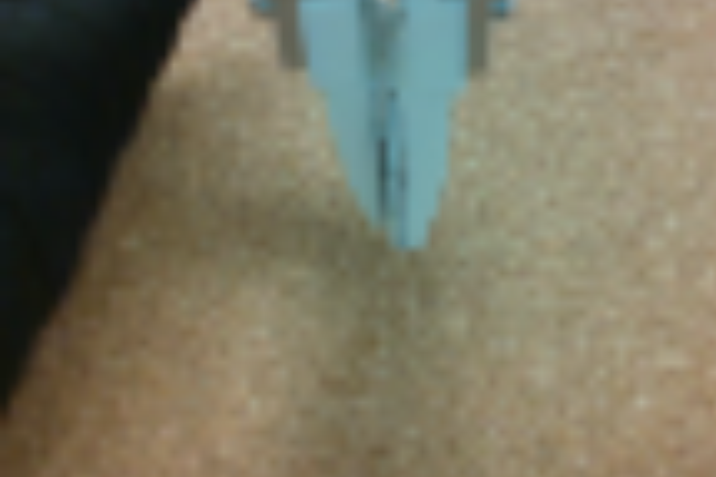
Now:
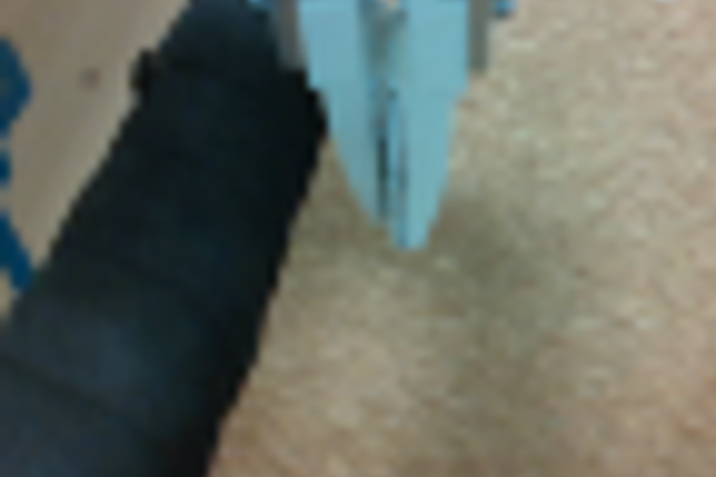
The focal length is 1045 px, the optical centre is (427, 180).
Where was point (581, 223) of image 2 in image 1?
[269, 202]
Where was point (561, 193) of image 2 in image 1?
[255, 176]
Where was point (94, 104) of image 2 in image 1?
out of view
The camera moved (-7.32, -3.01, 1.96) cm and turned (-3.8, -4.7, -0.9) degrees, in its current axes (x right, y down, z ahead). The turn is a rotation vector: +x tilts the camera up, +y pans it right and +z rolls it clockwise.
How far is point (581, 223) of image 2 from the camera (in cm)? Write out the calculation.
Match in image 1: (269, 202)
Lens distortion: small
Corrected for the turn = (269, 202) rotated by (3.8, 4.7, 0.9) degrees = (356, 131)
Shift in x = 356 - 581 = -225 px
Pixels from centre = 356 - 427 = -71 px
Depth = (focal length · move right - pixels from centre · move ahead) / shift = (1045 · (-7.32) - (-71) · 1.96) / (-225) = (-7649.4 - (-139.16)) / (-225) = -7510.24 / (-225) = 33.4 cm
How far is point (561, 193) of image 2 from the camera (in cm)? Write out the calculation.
Match in image 1: (255, 176)
Lens distortion: small
Corrected for the turn = (255, 176) rotated by (3.8, 4.7, 0.9) degrees = (342, 105)
Shift in x = 342 - 561 = -219 px
Pixels from centre = 342 - 427 = -85 px
Depth = (focal length · move right - pixels from centre · move ahead) / shift = (1045 · (-7.32) - (-85) · 1.96) / (-219) = (-7649.4 - (-166.6)) / (-219) = -7482.8 / (-219) = 34.2 cm
